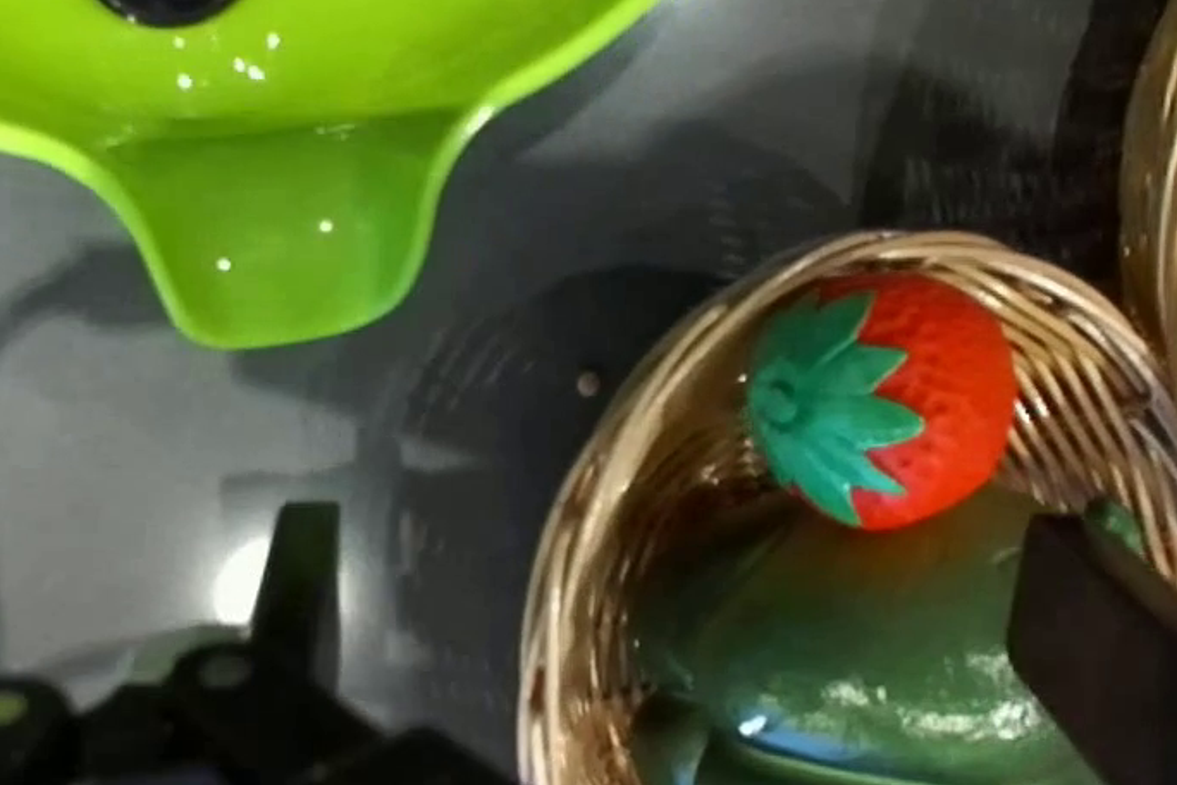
Question: Width of the red strawberry @ x=883, y=374 please. I need it in meters. Number only.
Answer: 0.044

Question: What is the direct line distance between the red strawberry @ x=883, y=374 and the green bowl @ x=264, y=128 (meters)? Number only.
Answer: 0.108

